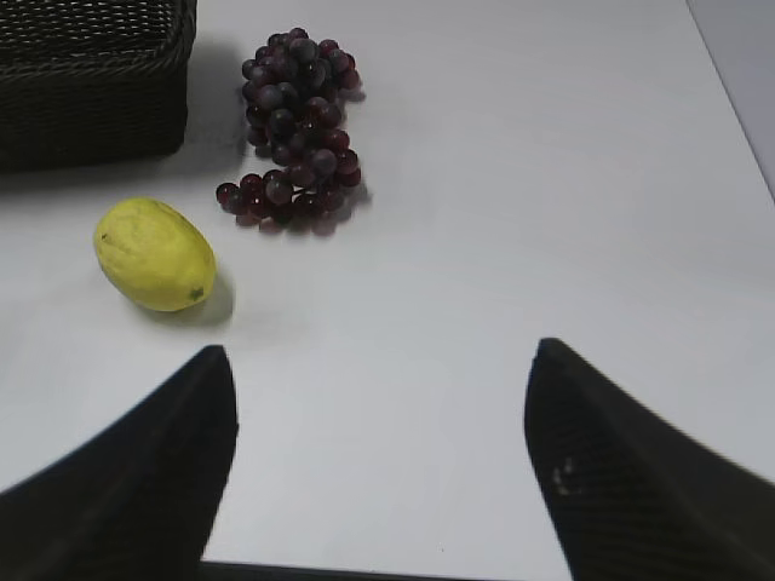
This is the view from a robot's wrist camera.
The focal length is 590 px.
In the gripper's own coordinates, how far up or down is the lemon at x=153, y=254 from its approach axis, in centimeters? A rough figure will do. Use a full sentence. In the gripper's own frame, the vertical correction needed to align with the lemon at x=153, y=254 is 7 cm down.
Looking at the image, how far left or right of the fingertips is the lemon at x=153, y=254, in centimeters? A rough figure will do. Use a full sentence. Centering the tool tip on the lemon at x=153, y=254 calls for a sideways translation of 14 cm to the left.
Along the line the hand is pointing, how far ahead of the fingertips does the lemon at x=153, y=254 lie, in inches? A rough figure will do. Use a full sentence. Only counting the approach direction, the lemon at x=153, y=254 is forward of the fingertip plane by 9 in.
